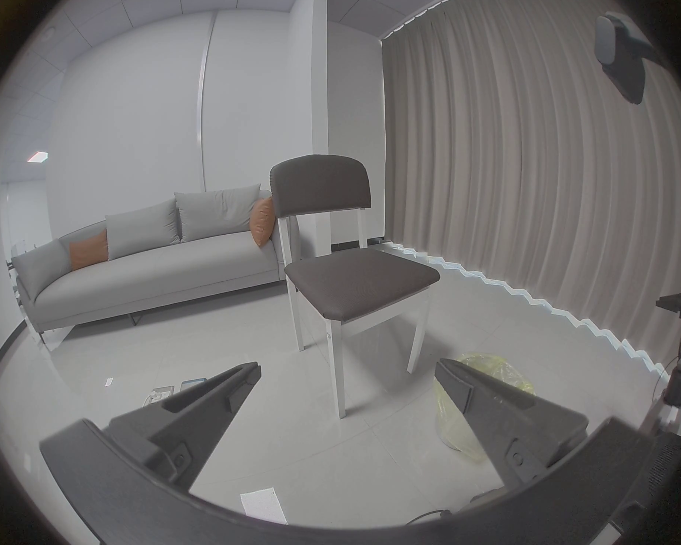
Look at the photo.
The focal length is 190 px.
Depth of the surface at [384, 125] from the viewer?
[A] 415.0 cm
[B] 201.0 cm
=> B
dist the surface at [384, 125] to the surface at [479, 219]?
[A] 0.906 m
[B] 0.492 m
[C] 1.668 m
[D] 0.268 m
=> C
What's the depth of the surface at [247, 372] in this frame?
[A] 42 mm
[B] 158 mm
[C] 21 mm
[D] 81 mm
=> D
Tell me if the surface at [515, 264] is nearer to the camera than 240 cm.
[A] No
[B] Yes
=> B
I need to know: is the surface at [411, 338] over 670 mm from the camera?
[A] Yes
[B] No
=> A
